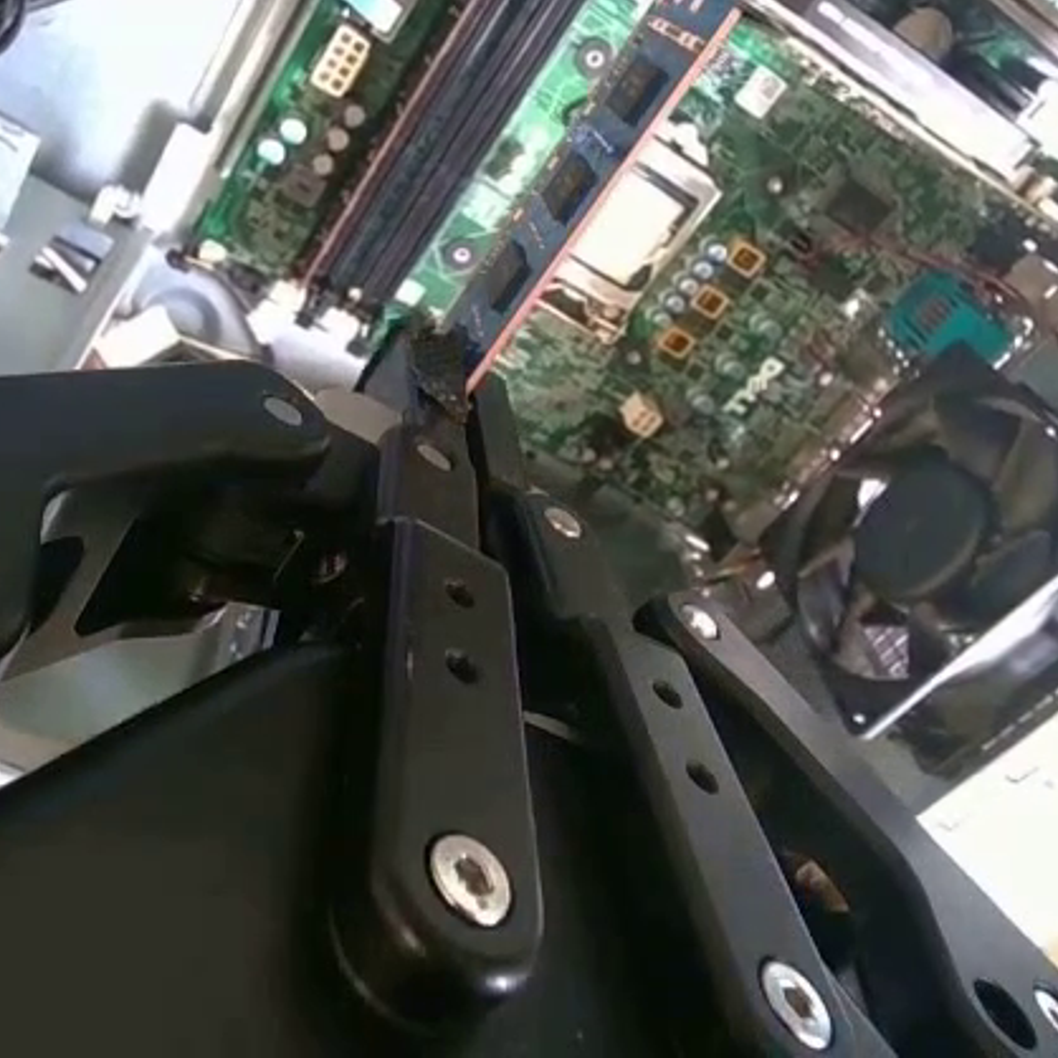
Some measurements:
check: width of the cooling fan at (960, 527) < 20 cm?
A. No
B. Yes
B
